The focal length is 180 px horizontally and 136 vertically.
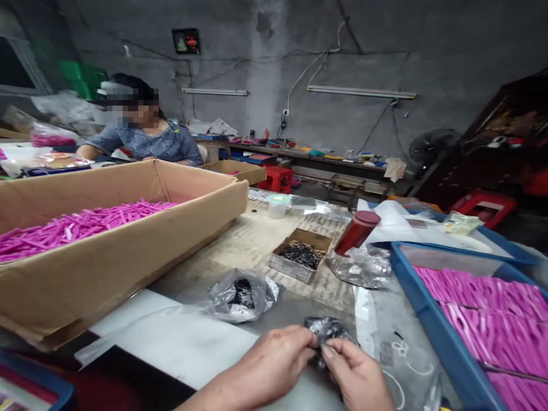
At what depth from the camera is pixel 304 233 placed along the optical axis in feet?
1.78

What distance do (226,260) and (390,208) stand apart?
0.65m

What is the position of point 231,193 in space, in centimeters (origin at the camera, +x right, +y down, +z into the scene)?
(-10.3, -4.0, 43.8)

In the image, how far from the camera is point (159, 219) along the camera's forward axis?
274 millimetres

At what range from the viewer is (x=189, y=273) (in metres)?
0.43

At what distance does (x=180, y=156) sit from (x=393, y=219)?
4.531 feet

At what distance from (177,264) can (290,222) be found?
16.01 inches

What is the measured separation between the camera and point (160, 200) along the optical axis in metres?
0.67

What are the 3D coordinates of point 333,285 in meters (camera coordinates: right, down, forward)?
(0.145, 0.257, 0.429)

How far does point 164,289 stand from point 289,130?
10.360 ft

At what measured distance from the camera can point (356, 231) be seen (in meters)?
0.46

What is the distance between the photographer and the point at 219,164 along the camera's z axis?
155.0 centimetres

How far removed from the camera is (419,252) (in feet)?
1.64

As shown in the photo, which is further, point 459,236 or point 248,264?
point 459,236

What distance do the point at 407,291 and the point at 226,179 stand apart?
0.60m

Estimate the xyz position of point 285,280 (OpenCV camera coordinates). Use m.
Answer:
(0.028, 0.242, 0.430)

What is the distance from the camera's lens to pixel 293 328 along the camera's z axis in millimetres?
237

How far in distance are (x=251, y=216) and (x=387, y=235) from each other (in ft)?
1.60

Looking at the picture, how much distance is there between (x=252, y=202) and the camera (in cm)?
82.8

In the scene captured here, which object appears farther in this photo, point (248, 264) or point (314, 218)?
point (314, 218)
